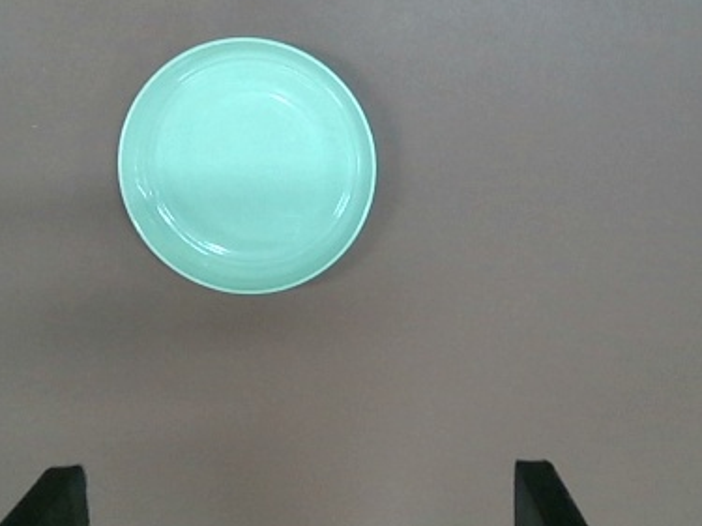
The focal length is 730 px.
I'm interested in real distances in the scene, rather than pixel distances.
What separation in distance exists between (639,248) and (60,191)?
472mm

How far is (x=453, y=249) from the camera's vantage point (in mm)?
592

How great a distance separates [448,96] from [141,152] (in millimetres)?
244

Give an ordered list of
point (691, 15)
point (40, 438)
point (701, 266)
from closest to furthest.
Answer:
point (691, 15)
point (701, 266)
point (40, 438)

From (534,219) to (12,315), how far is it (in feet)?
1.445

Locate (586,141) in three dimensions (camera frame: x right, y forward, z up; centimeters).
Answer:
(18.7, 56.8, 9.7)

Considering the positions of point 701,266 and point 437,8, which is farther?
point 701,266

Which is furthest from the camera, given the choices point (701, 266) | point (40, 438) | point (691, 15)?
point (40, 438)

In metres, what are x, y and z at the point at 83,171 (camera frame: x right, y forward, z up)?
(-0.216, 0.578, 0.074)

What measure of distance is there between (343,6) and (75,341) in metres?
0.354

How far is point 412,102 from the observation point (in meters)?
0.563

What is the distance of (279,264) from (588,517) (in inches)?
13.84

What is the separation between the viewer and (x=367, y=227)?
23.14 inches

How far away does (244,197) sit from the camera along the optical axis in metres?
0.578

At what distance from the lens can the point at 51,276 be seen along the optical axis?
0.600 m

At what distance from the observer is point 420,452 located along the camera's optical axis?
0.636 m

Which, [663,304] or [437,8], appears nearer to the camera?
[437,8]

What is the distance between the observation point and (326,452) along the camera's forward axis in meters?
0.637

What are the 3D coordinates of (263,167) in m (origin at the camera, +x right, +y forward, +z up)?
(-0.070, 0.572, 0.076)

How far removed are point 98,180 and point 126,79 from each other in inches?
3.34

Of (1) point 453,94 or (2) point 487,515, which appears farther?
(2) point 487,515

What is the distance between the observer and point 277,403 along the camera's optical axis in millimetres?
626

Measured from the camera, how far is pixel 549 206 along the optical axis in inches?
22.90
